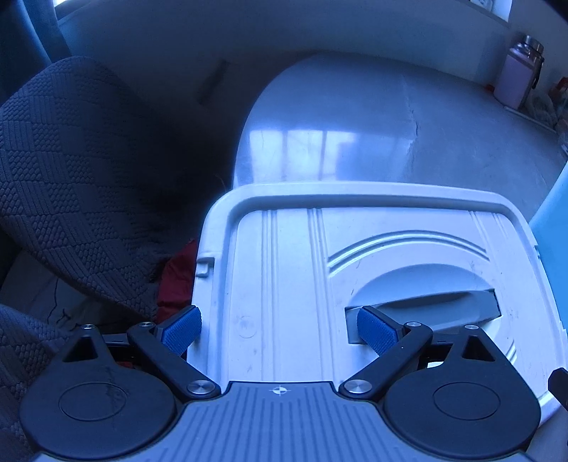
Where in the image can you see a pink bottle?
(517,75)

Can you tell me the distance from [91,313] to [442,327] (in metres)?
0.578

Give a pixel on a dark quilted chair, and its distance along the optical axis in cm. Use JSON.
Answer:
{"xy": [78, 171], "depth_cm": 35.2}

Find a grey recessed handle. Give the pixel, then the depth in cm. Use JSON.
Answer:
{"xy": [444, 306], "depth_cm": 14.7}

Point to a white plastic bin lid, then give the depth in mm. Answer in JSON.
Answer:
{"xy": [284, 277], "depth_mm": 157}

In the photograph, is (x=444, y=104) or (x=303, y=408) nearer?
(x=303, y=408)

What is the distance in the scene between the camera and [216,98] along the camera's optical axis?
568mm

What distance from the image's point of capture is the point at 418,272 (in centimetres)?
16.0

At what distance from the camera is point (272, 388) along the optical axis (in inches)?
2.45

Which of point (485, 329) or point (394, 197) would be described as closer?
point (485, 329)

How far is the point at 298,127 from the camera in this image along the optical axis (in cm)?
26.4

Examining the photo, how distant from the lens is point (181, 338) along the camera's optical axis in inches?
4.28

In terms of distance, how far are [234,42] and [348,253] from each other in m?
0.555

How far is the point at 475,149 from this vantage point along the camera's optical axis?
274 millimetres

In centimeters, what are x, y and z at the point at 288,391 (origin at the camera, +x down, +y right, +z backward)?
(3.6, 0.2, -6.1)

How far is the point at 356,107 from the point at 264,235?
23.7cm

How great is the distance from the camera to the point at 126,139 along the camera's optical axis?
46.0 cm

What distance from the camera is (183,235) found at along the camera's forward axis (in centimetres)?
55.1

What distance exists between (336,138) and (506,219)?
193mm

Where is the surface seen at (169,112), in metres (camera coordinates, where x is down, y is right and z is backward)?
(-0.347, -0.290, -0.583)

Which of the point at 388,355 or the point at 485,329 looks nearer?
the point at 388,355
